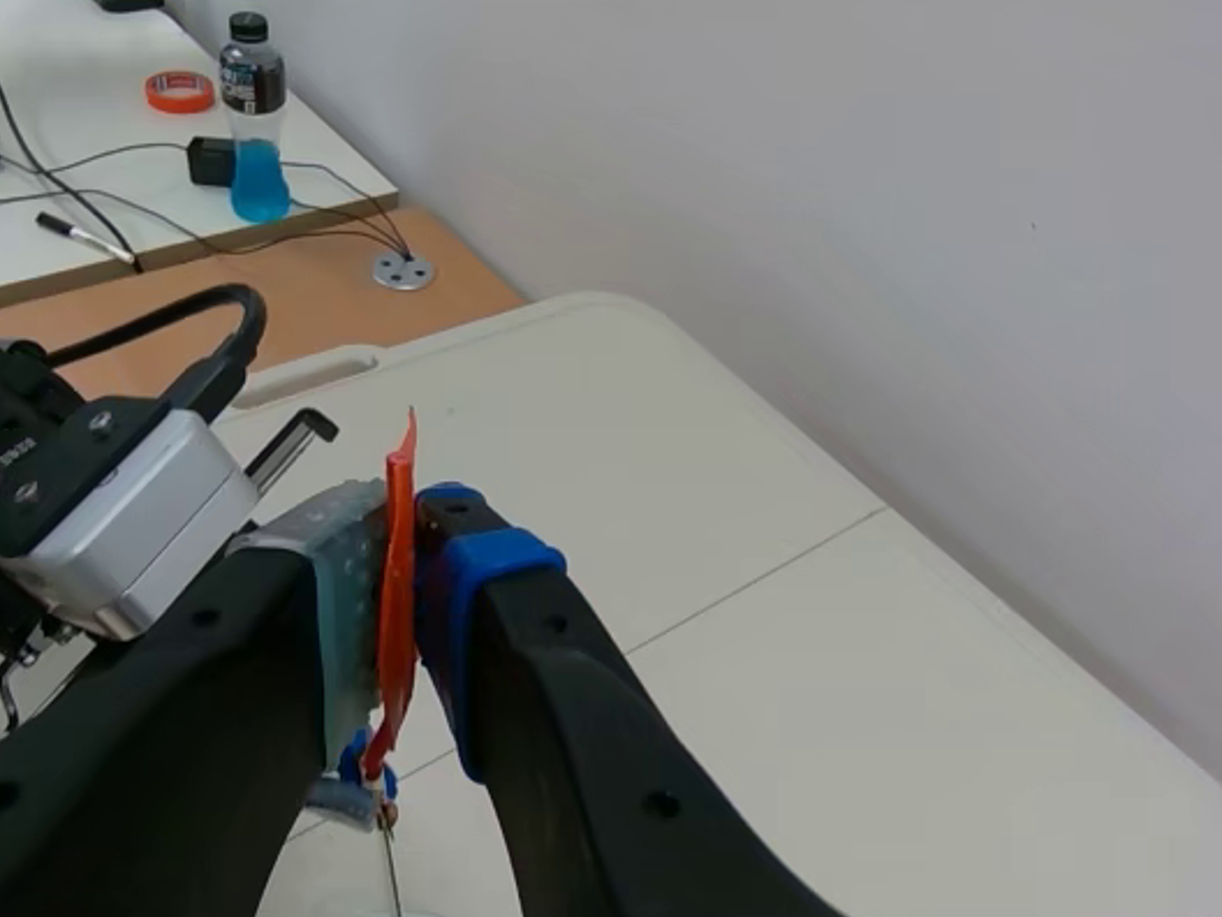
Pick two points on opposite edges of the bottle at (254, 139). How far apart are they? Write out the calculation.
Physical size: about 22.7 cm
Endpoints: (250, 12), (258, 220)
Size in the image = sqrt((258 - 250)^2 + (220 - 12)^2) = 208 px
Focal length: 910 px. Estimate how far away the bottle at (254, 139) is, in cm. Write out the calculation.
Distance = focal length * physical size / size in the image = 910 * 22.7 / 208 = 99.3 cm
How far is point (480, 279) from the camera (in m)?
1.07
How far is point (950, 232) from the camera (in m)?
0.62
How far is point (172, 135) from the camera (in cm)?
118.4
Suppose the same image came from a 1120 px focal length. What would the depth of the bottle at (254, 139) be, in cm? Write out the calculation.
Distance = focal length * physical size / size in the image = 1120 * 22.7 / 208 = 122.2 cm
